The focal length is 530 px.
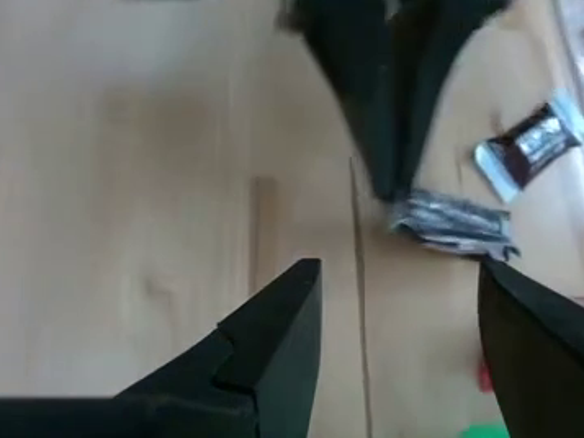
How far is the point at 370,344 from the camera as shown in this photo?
207 mm

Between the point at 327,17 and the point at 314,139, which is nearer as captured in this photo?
the point at 327,17

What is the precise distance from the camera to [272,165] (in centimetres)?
22.4

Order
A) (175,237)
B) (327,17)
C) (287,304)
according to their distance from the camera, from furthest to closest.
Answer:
(175,237)
(327,17)
(287,304)

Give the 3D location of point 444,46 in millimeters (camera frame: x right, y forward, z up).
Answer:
(52, 175, 59)

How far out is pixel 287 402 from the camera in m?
0.076

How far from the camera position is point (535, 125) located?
26.6 cm

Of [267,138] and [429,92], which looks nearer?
[429,92]

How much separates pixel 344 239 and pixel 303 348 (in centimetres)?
13.6

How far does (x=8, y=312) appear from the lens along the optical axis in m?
0.181

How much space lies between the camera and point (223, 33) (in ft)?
0.793

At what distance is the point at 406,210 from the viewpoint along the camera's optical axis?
0.736 ft

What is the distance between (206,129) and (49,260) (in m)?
0.075

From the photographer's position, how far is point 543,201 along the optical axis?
0.255m

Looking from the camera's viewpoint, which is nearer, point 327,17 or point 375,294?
point 327,17

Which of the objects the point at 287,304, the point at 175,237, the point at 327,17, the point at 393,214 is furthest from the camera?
the point at 393,214

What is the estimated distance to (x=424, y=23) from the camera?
6.92 inches

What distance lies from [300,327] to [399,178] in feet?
0.402

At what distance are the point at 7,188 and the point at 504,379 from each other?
17.4 cm

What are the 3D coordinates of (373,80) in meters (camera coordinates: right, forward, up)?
(0.028, 0.179, 0.047)

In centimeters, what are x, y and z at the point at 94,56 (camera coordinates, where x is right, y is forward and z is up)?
(-7.7, 22.1, 6.5)

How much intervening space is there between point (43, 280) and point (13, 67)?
83 mm
